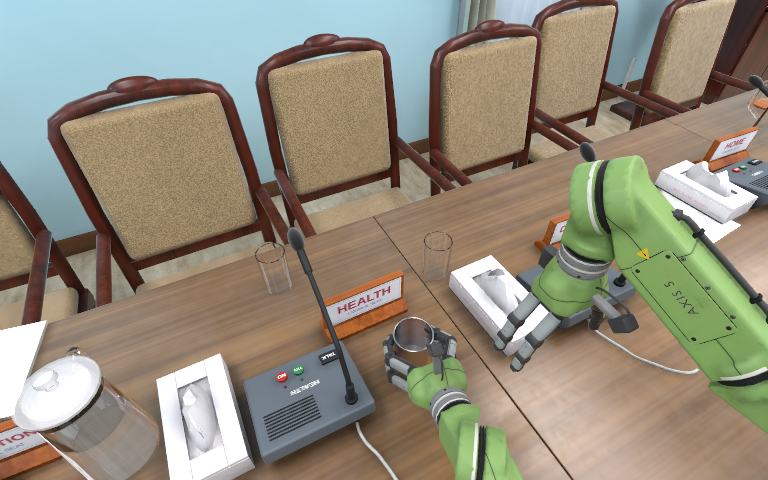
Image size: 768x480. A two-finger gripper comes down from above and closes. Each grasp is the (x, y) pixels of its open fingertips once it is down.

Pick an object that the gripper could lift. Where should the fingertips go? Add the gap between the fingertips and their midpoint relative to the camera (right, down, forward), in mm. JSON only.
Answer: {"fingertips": [[415, 253], [456, 262]], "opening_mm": 90, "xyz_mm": [113, 39, 898]}

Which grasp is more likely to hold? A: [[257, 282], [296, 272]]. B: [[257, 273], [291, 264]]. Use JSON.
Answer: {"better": "B", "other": "slips"}

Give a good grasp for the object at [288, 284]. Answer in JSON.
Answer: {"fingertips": [[255, 276], [294, 264]]}

